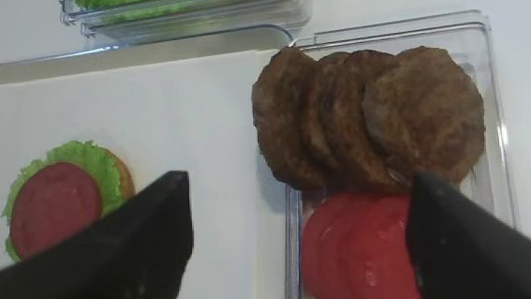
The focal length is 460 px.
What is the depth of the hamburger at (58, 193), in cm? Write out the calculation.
Real size ≈ 10.4 cm
Opposite edges: (8, 224), (118, 158)
Size in pixels = sqrt((118 - 8)^2 + (224 - 158)^2) = 128 px
Depth = focal length * real size / size in pixels = 460 * 10.4 / 128 = 37.4 cm
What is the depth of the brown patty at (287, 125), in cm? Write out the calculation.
Real size ≈ 8.7 cm
Opposite edges: (281, 49), (293, 187)
Size in pixels = sqrt((293 - 281)^2 + (187 - 49)^2) = 139 px
Depth = focal length * real size / size in pixels = 460 * 8.7 / 139 = 28.8 cm
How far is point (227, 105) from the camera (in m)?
0.378
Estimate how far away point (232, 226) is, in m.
0.346
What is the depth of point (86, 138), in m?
0.409
